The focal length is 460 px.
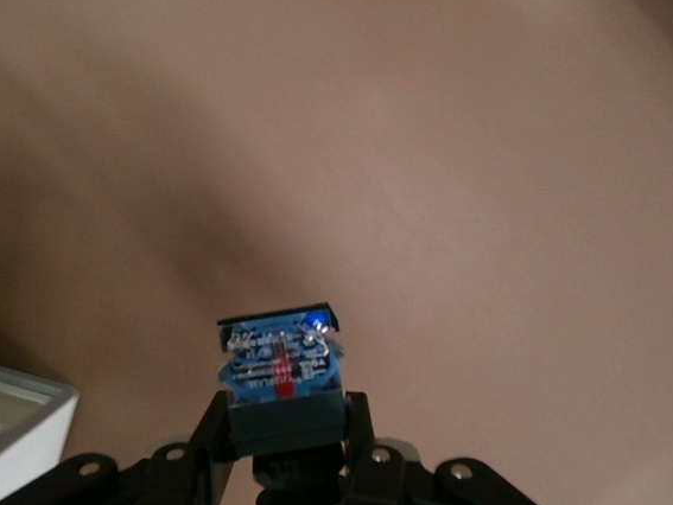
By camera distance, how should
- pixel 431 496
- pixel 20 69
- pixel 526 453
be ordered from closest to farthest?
pixel 431 496
pixel 20 69
pixel 526 453

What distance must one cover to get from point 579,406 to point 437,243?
0.633 feet

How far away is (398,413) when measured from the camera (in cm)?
40.0

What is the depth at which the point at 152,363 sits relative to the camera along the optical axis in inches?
15.27

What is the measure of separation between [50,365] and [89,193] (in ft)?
0.501

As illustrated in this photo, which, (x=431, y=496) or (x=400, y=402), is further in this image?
(x=400, y=402)

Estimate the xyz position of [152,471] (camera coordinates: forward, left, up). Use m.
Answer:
(0.110, 0.045, -0.054)

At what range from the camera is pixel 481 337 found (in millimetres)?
396

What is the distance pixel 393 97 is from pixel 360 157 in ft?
0.179

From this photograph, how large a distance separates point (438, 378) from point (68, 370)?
1.047ft

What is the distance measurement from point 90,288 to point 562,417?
1.385 feet

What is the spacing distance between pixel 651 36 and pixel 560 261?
19.5cm

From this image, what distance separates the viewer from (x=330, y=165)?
1.238 feet

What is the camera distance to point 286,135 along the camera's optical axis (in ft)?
1.226

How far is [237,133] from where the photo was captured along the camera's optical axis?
1.220ft

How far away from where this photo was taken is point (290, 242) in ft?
1.253

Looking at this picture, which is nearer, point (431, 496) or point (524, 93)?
point (431, 496)

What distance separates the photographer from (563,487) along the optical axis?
0.413m

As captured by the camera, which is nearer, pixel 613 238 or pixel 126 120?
pixel 126 120

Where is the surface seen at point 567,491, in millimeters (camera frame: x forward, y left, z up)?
(413, -207, -214)

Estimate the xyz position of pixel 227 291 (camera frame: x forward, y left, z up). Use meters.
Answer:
(0.384, 0.092, -0.032)

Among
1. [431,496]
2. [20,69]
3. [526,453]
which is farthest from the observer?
[526,453]

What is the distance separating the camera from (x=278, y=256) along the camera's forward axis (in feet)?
1.256
